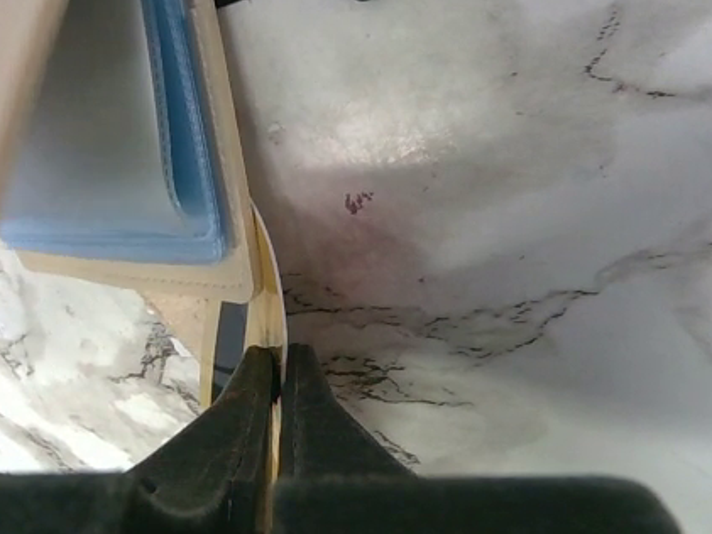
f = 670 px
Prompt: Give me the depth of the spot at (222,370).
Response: 18.3 centimetres.

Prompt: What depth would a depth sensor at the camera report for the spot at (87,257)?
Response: 16.0 centimetres.

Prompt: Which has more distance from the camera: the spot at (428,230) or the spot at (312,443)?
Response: The spot at (428,230).

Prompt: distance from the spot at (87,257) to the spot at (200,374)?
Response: 5.0 centimetres.

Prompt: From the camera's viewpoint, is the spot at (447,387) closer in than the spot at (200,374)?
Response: Yep.

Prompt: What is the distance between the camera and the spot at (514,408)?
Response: 14.5 centimetres.

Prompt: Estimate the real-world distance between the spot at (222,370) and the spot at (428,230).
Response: 8.1 centimetres.

